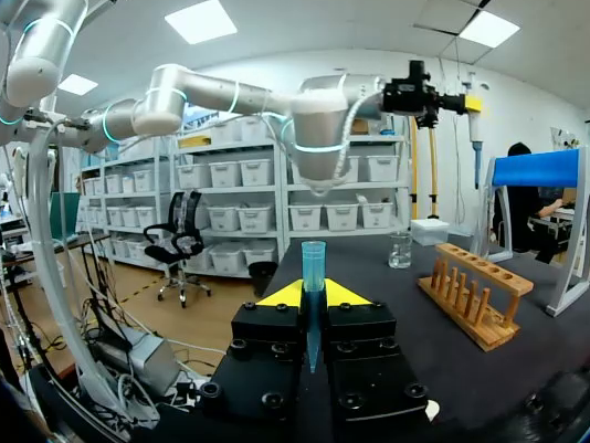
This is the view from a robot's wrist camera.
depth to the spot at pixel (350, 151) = 2.35 m
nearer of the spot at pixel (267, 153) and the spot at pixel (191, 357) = the spot at pixel (191, 357)
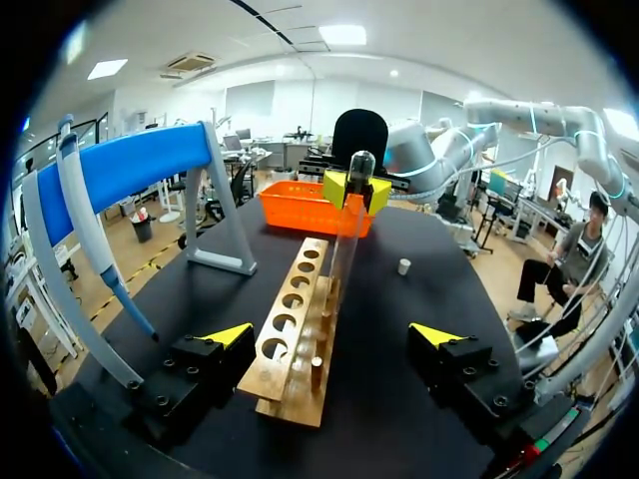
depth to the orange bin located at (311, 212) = 0.49 m
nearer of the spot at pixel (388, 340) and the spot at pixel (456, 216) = the spot at pixel (388, 340)
